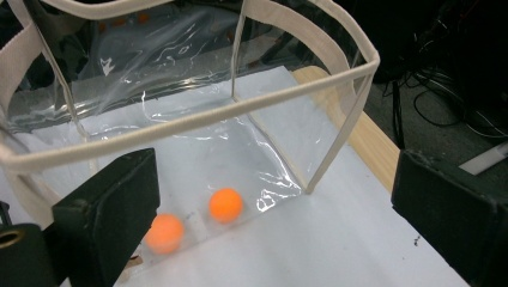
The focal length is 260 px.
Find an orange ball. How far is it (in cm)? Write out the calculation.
Position in the image: (224, 205)
Edges: (213, 217), (238, 193)
Span in the image = sqrt((238 - 213)^2 + (217 - 193)^2) = 35 px
Physical span: about 4.2 cm
Distance = focal length * physical span / span in the image = 260 * 4.2 / 35 = 31.2 cm
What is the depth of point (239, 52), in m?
0.356
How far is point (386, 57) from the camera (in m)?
1.431
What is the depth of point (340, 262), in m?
0.308
